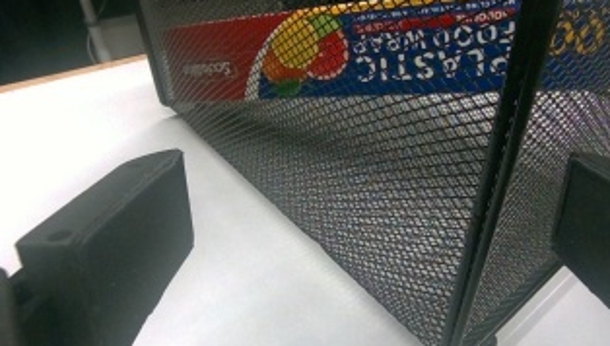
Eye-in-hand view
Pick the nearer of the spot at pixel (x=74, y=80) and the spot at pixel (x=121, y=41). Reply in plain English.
The spot at pixel (x=74, y=80) is closer.
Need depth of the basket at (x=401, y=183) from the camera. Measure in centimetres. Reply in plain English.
Approximately 14 cm.
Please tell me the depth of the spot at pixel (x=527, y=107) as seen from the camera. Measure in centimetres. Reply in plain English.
Approximately 9 cm.
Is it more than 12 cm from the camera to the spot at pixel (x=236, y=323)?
yes
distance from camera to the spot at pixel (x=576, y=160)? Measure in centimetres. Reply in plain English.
Roughly 8 cm.
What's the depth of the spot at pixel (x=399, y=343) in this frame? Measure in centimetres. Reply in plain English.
Maybe 18 cm.
